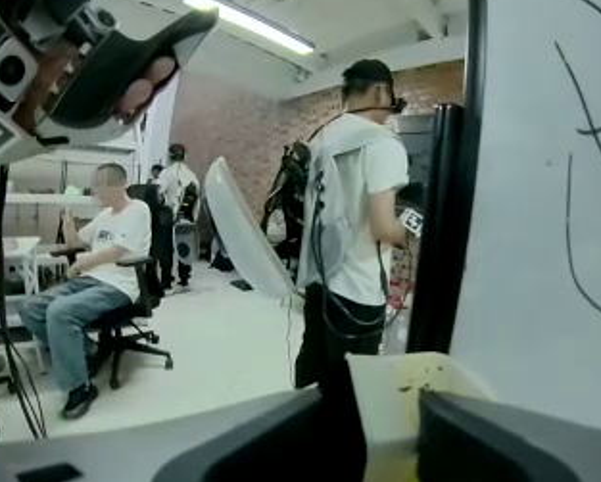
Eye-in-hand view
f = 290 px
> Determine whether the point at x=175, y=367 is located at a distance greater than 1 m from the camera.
yes
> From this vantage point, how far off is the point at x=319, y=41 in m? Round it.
3.0
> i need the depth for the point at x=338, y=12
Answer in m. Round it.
2.4
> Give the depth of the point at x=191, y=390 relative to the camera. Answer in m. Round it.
1.6
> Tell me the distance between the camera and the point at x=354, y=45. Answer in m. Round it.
3.0
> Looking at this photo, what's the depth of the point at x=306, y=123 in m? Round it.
3.6
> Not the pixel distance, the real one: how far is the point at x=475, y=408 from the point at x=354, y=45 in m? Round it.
3.7
